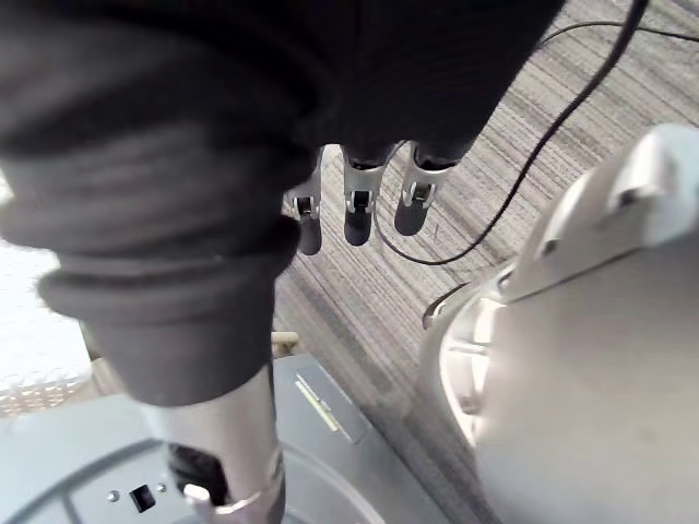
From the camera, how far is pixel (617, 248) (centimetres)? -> 13.8 cm
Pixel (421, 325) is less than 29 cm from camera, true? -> Nope
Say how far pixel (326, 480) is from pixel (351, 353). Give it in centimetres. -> 24.5 cm
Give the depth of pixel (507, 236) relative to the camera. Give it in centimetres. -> 57.7 cm
